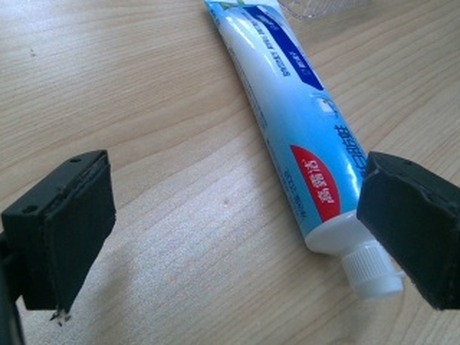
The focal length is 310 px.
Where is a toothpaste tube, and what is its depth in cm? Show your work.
Position in the image: (316, 154)
Endpoints: (272, 159), (347, 127)
Size in the image = sqrt((347 - 272)^2 + (159 - 127)^2) = 82 px
Real size ≈ 3.5 cm
Depth = focal length * real size / size in the image = 310 * 3.5 / 82 = 13.2 cm
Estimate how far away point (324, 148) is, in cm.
12.7
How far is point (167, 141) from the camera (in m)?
0.159
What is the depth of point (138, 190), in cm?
14.2
